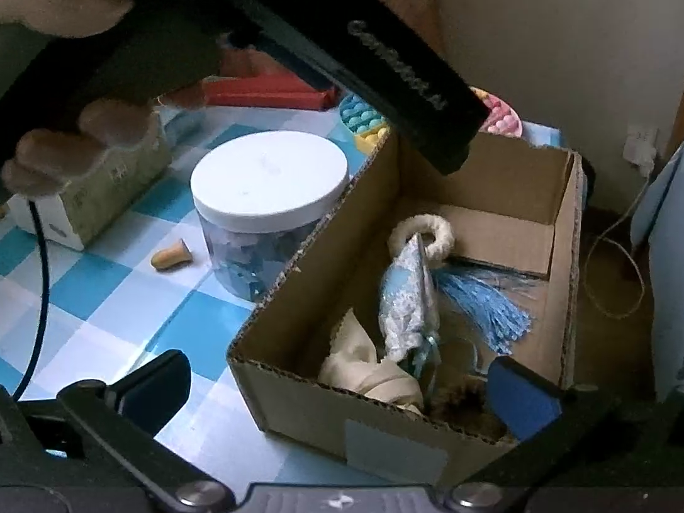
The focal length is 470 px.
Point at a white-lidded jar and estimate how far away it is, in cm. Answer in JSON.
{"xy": [263, 191], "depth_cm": 25.7}
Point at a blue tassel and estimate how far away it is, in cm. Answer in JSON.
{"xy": [501, 321], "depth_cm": 25.7}
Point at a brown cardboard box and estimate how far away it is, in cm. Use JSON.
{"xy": [512, 205], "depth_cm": 32.5}
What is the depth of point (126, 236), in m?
0.338
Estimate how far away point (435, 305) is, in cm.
23.4
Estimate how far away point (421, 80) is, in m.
0.124
